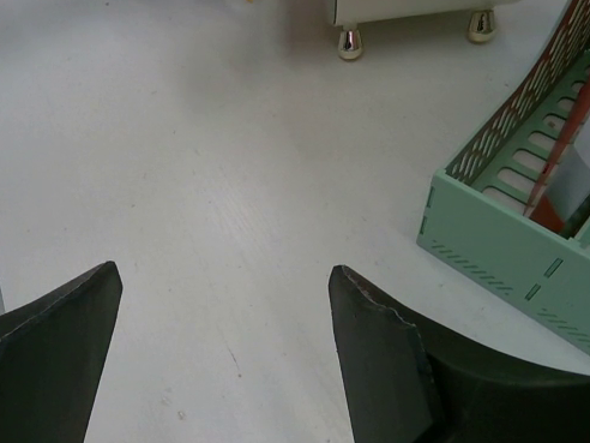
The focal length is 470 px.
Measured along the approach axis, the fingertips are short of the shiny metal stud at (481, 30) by 0.340 metres.
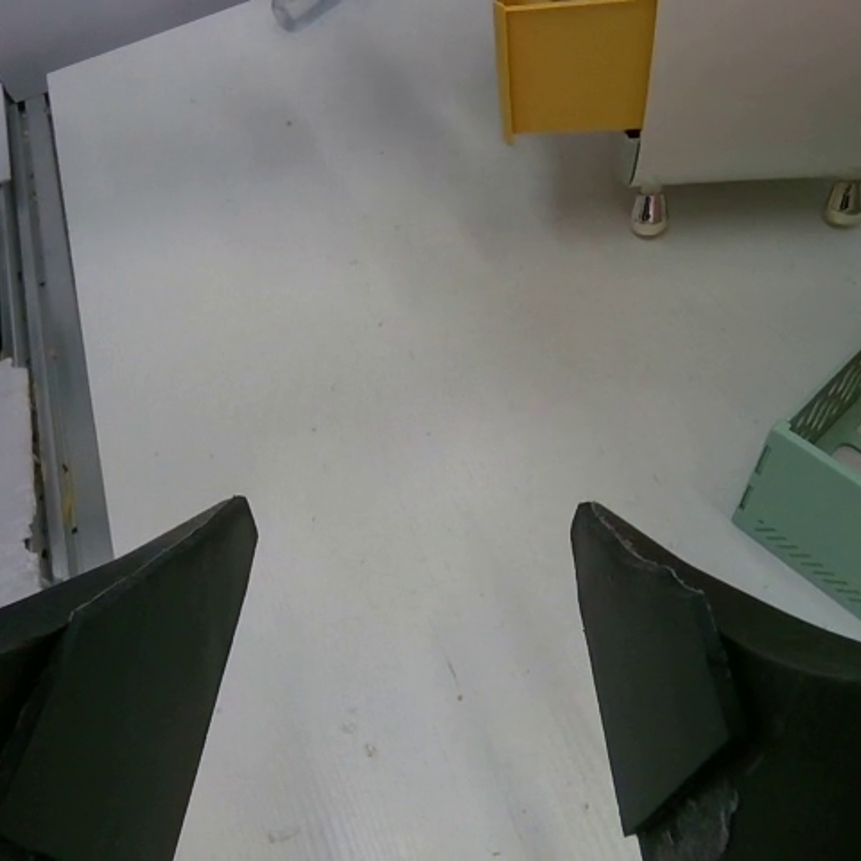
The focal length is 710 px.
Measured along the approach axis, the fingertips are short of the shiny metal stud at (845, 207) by 0.317 metres.
